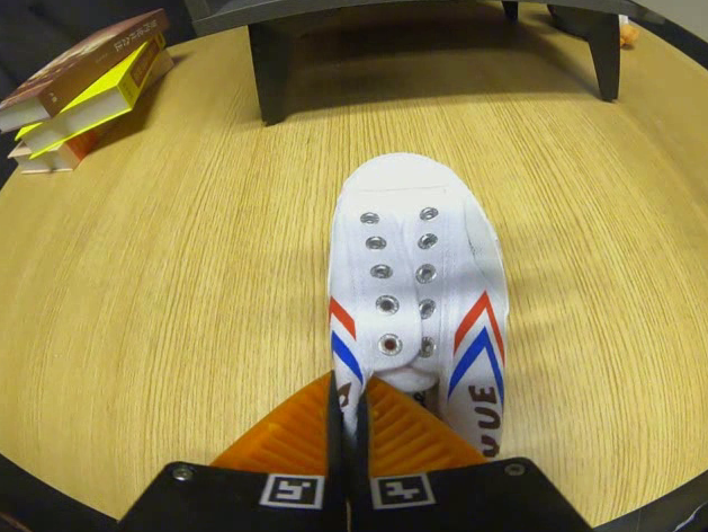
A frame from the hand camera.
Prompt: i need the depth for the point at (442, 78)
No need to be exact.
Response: 0.30 m

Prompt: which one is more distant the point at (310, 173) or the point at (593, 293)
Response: the point at (310, 173)

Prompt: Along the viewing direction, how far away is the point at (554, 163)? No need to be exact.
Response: 0.23 m

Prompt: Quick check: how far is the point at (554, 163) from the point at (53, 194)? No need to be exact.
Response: 0.48 m

